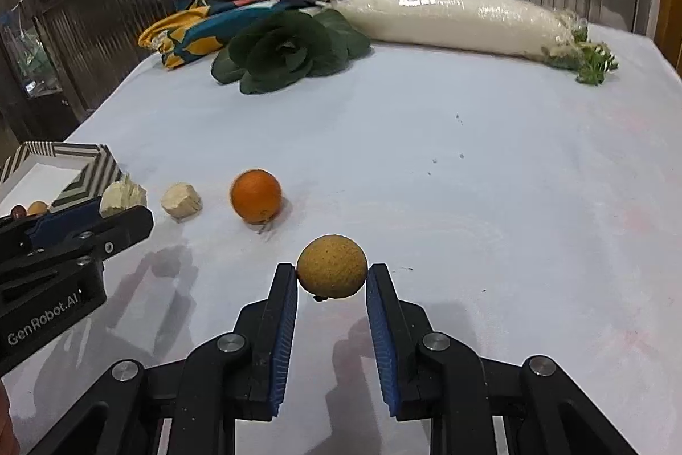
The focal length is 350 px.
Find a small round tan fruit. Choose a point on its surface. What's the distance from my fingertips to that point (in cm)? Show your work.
Where the fingertips would meet: pixel (328, 283), depth ≈ 12.9 cm
Small round tan fruit: pixel (332, 267), depth ≈ 11.6 cm
Forward = object depth - fingertip depth = 11.6 - 12.9 = -1.3 cm
Right of the fingertips ≈ 0.1 cm
Down from the fingertips ≈ -1.0 cm
Distance = √(forward² + right² + down²) = √((-1.3)² + 0.1² + (-1.0)²) = 1.6 cm
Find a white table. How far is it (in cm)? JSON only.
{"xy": [493, 181], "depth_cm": 21.1}
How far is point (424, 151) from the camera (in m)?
0.24
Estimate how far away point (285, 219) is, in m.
0.22
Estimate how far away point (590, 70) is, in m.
0.27
